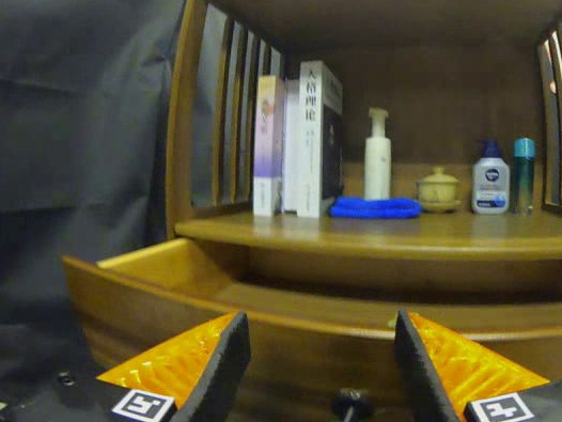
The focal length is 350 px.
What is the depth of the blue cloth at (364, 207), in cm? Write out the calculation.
Actual size ~ 13.8 cm
Opposite edges: (330, 207), (421, 209)
Apparent size = sqrt((421 - 330)**2 + (209 - 207)**2) = 91 px
Distance from the camera = focal length * actual size / apparent size = 350 * 13.8 / 91 = 53.1 cm
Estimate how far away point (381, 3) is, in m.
0.490
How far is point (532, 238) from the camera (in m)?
0.341
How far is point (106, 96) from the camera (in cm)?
87.2
